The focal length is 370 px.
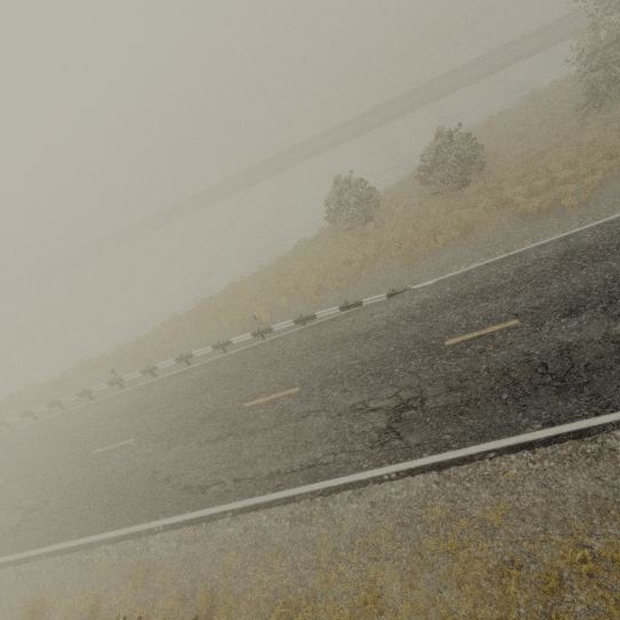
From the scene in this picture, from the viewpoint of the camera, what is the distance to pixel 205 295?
2404 centimetres

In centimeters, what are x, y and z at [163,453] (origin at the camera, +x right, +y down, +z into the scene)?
(-550, 535, 1347)

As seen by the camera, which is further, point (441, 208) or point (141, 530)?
point (441, 208)

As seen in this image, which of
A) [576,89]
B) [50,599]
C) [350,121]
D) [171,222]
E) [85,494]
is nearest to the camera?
[50,599]

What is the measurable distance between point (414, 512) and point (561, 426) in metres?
4.03

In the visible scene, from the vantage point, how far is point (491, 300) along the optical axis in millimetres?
12822

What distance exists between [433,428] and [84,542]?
39.1 feet

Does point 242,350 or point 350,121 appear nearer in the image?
point 242,350

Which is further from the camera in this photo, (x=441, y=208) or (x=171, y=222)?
(x=171, y=222)

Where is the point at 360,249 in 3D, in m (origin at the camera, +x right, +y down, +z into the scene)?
(2.61, -3.20, 19.67)

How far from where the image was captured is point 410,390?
1133 centimetres

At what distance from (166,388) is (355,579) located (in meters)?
11.5

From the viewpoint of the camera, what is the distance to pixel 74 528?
12512 mm

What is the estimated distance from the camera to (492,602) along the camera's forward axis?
7.24m

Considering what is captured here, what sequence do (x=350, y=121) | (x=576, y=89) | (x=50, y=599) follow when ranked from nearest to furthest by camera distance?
(x=50, y=599) < (x=576, y=89) < (x=350, y=121)

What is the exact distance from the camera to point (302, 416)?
40.0 feet

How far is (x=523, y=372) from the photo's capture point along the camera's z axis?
1035 cm
